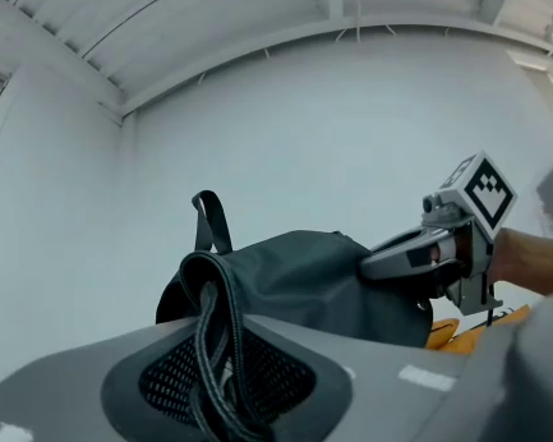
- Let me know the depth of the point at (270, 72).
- About 130.6 centimeters.
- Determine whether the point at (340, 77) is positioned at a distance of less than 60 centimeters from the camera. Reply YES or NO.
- NO.
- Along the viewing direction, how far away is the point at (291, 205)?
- About 107.3 centimeters.
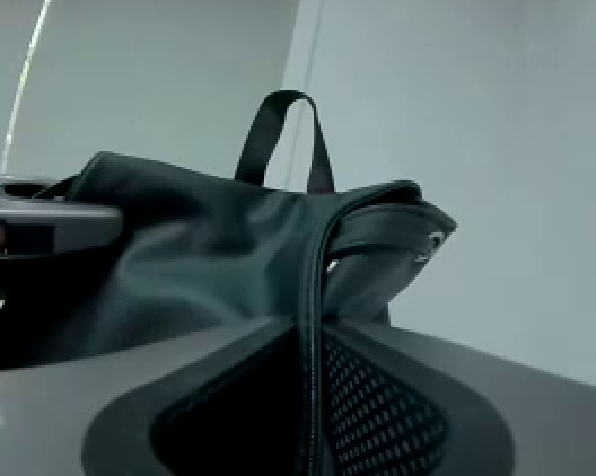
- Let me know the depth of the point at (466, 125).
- About 128.4 centimeters.
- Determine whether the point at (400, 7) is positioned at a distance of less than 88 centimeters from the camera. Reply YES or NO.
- NO.
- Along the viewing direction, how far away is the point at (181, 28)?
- About 155.8 centimeters.
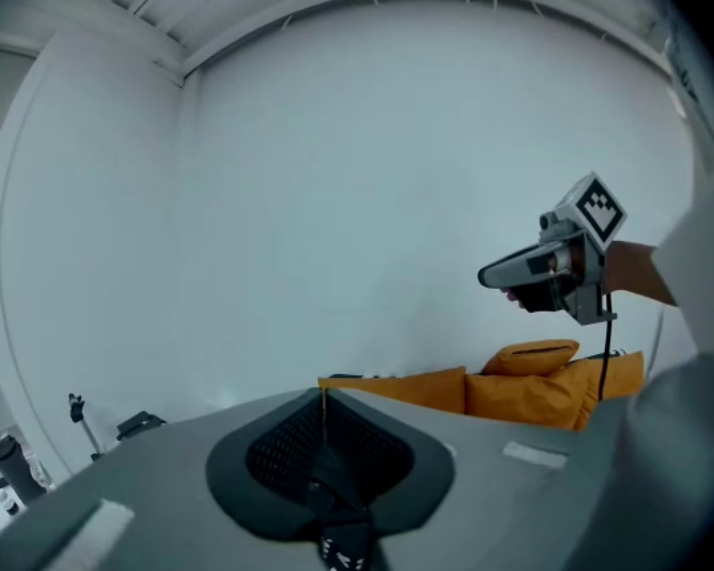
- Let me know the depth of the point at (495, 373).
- About 66.4 centimeters.
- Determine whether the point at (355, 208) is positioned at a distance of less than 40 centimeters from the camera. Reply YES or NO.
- NO.
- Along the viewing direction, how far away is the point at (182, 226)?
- About 93.1 centimeters.
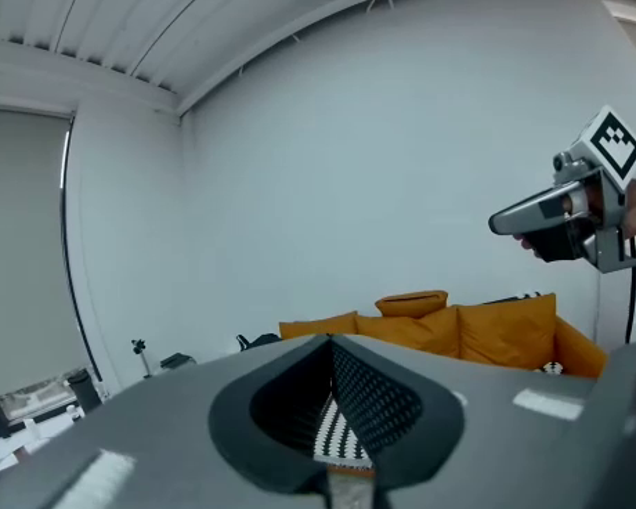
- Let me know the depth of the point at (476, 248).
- About 96.0 centimeters.
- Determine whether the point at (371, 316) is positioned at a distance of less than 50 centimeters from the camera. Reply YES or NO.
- NO.
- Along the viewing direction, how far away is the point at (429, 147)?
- About 99.2 centimeters.
